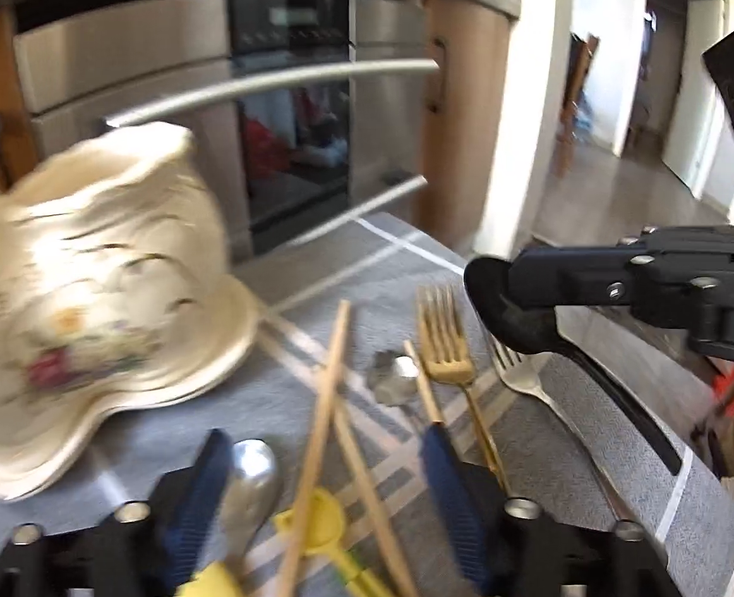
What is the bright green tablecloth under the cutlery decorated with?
It's grey, not green, with pale stripes.
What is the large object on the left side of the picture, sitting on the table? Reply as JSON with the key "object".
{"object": "cream ceramic pot with a floral design"}
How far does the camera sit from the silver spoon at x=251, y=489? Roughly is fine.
5in
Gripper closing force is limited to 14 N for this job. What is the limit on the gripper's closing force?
The gripper's closing force is limited to 14 N.
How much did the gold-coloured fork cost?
Can't tell from the photo.
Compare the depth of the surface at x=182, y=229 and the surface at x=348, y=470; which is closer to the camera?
The surface at x=182, y=229
